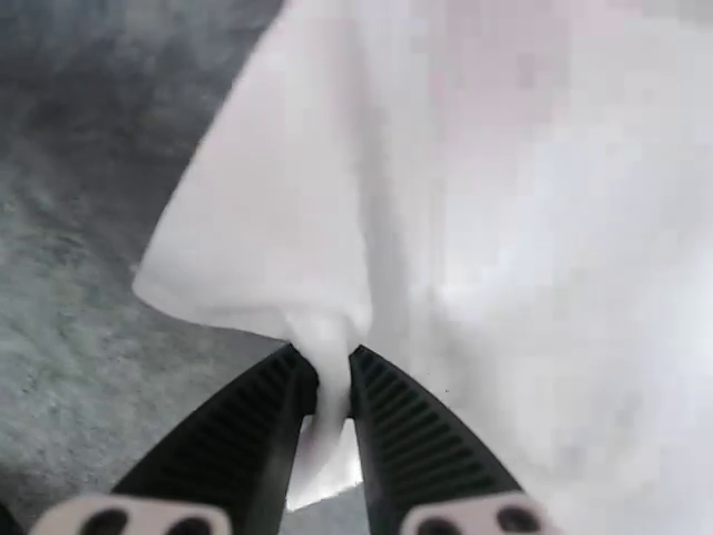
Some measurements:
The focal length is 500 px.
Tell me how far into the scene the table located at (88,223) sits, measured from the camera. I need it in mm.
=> That's 135 mm.
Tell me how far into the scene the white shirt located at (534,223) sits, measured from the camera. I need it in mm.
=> That's 129 mm.
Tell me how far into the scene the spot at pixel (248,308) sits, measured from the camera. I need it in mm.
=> That's 138 mm.
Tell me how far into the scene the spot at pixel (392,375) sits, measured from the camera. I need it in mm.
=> That's 117 mm.
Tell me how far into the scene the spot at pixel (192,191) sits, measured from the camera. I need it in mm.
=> That's 127 mm.
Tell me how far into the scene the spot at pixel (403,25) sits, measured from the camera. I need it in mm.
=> That's 113 mm.
